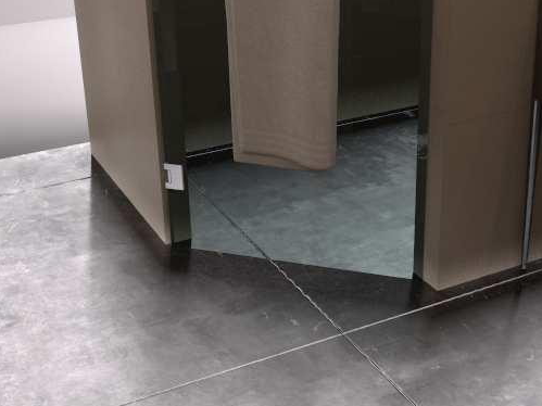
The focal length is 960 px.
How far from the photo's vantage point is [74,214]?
317cm

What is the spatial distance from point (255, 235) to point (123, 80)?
2555 mm

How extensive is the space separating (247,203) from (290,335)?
3097mm

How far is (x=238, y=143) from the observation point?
267cm

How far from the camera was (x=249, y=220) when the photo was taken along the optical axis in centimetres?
552

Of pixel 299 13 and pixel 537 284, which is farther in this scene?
pixel 537 284

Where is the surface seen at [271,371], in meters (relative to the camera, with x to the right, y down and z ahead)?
(0.00, 0.41, 2.37)

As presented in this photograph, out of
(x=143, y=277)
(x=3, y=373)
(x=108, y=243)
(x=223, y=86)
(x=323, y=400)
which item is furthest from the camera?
(x=223, y=86)

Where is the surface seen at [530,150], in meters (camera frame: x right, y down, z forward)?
(0.71, -0.14, 2.59)

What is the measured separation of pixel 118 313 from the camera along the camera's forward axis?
104 inches

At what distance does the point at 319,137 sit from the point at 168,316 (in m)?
0.63

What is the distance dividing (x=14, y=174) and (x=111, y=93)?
1.79 ft

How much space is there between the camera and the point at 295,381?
2.33m

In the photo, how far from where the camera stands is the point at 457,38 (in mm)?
2358

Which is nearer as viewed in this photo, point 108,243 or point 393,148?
point 108,243

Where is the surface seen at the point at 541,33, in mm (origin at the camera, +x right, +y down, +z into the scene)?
(699, -439, 2432)

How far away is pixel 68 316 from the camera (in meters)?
2.63

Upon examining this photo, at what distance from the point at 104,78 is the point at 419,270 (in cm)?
231

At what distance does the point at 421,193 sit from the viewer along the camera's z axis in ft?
15.9

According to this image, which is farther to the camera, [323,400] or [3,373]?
[3,373]

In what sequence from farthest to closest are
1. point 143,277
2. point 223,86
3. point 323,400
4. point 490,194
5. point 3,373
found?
point 223,86
point 143,277
point 490,194
point 3,373
point 323,400

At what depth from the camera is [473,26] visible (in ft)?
7.75

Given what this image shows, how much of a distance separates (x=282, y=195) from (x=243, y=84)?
2960mm
